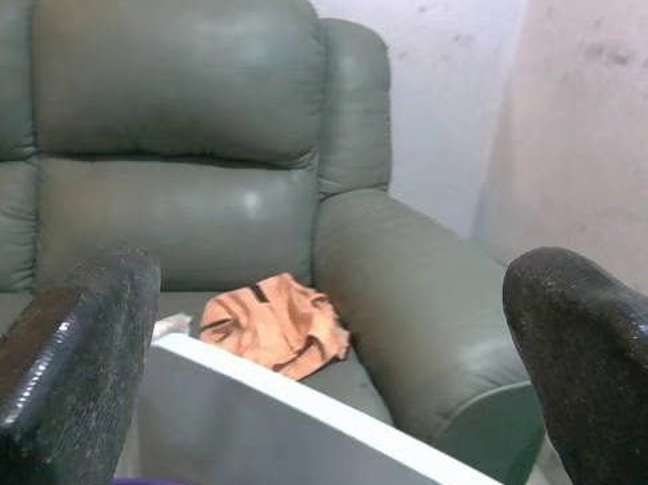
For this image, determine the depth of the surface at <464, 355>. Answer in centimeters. 67.7 centimetres
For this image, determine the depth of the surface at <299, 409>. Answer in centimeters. 40.9 centimetres
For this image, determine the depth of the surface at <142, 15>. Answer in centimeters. 92.3 centimetres
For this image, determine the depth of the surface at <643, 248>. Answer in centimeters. 93.9 centimetres
